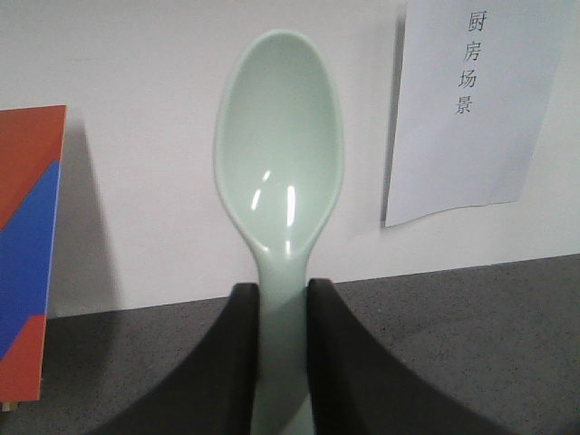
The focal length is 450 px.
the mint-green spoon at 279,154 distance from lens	121 millimetres
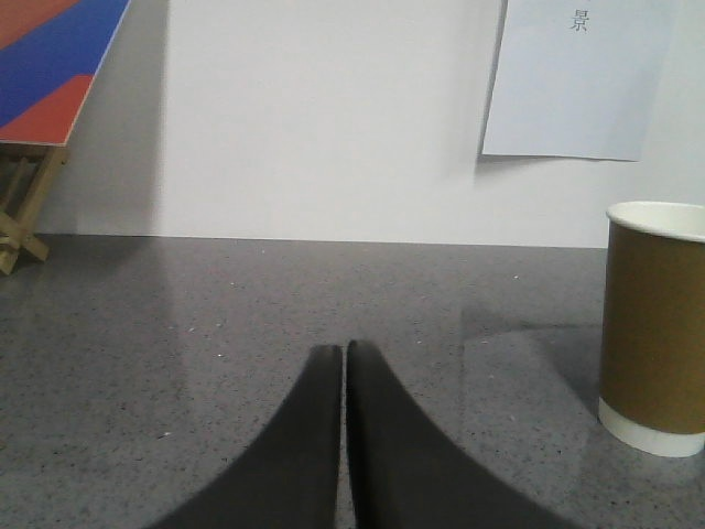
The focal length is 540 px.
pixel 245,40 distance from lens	633 millimetres
